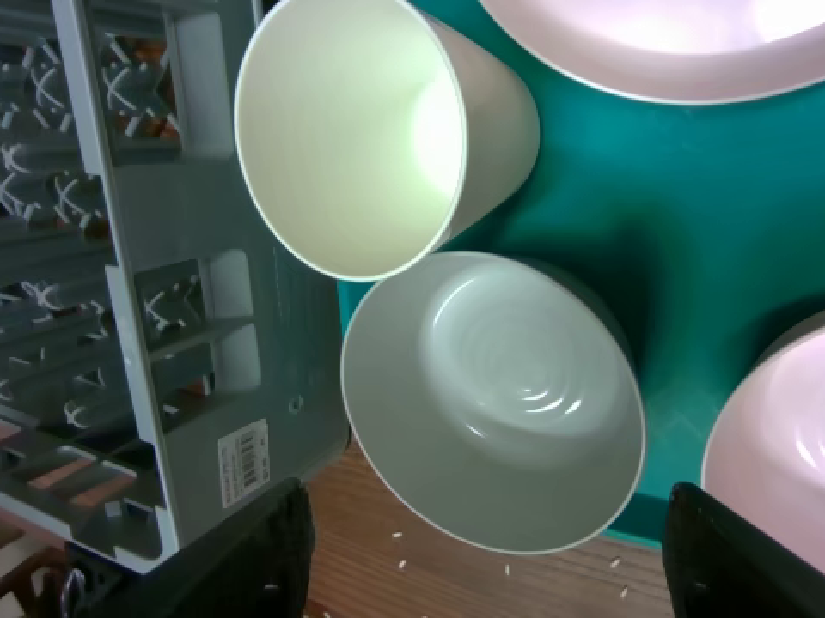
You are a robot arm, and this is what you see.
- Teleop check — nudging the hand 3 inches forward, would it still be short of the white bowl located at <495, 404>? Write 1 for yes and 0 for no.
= 1
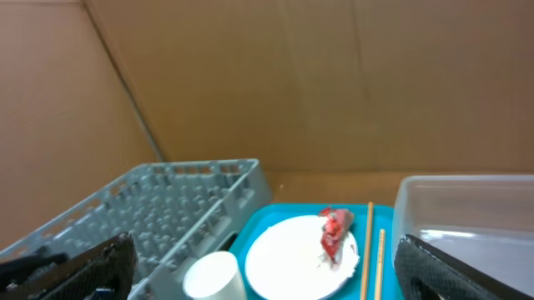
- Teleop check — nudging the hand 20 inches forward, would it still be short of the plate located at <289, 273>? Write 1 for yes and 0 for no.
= 0
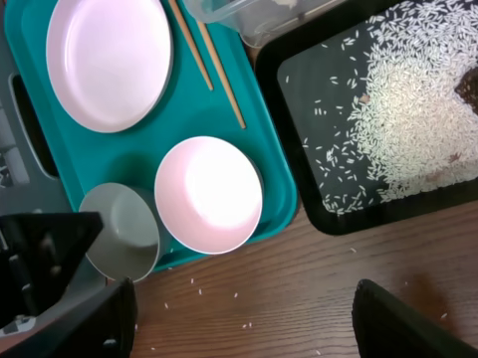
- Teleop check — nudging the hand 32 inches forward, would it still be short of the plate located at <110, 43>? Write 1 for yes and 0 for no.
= 0
